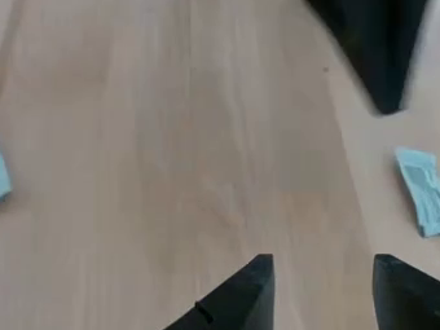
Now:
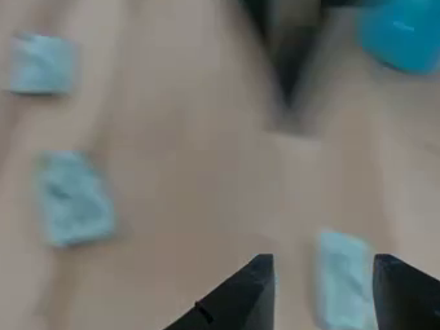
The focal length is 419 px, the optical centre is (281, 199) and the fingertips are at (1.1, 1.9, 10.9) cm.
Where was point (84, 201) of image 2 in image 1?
out of view
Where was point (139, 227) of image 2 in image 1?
[44, 189]
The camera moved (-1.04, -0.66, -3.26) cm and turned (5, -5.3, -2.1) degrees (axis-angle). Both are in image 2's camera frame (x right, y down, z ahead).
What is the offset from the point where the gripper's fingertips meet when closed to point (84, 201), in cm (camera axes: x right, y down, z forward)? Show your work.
Match in image 1: out of view, so can't triangulate
Depth by eye ≈ 21.7 cm
Right of the camera = (x − centre x) × depth ÷ focal length = (84 − 281) × 21.7 ÷ 419 = -10.2 cm
Down from the camera = (y − centre y) × depth ÷ focal length = (201 − 199) × 21.7 ÷ 419 = 0.1 cm
Offset = (right, down, depth) − fingertips = (-10.2, 0.1, 21.7) − (1.1, 1.9, 10.9) = (-11.3, -1.8, 10.8) cm
Would closing now pinch that exact spot? no
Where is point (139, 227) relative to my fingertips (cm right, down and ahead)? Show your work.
Match in image 1: (44, 189)
Lens distortion: small
Corrected for the turn = (44, 189) rotated by (-5, 5.3, 2.1) degrees = (92, 218)
Shift in x = 92 − 139 = -47 px
Pixels from centre = 92 − 281 = -189 px
Depth = (focal length × move right − pixels from centre × move ahead) ÷ shift = (419 × (-1.04) − (-189) × (-3.26)) ÷ (-47) = (-435.76 − 616.14) ÷ (-47) = -1051.9 ÷ (-47) = 22.4 cm
Right of the camera = (x − centre x) × depth ÷ focal length = (139 − 281) × 22.4 ÷ 419 = -7.6 cm
Down from the camera = (y − centre y) × depth ÷ focal length = (227 − 199) × 22.4 ÷ 419 = 1.5 cm
Offset = (right, down, depth) − fingertips = (-7.6, 1.5, 22.4) − (1.1, 1.9, 10.9) = (-8.7, -0.4, 11.5) cm
Would closing now pinch that exact spot? no
